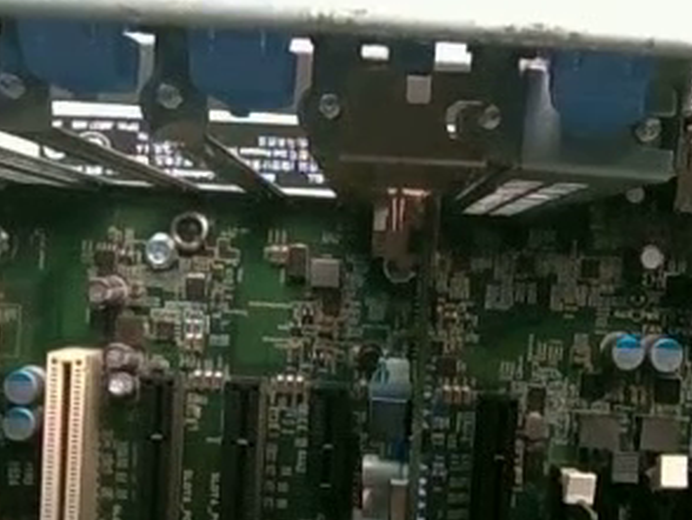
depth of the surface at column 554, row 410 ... 0.226 meters
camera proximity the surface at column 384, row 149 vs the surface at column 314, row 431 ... the surface at column 384, row 149
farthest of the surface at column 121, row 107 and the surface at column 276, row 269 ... the surface at column 276, row 269
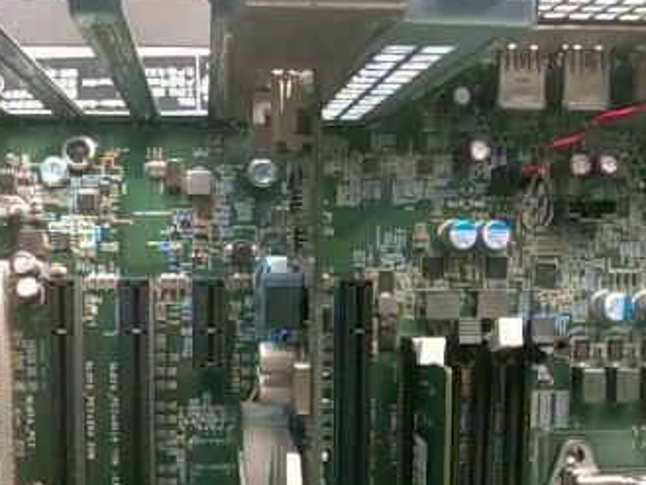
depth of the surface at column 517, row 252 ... 0.231 meters
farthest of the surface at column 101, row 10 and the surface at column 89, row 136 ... the surface at column 89, row 136
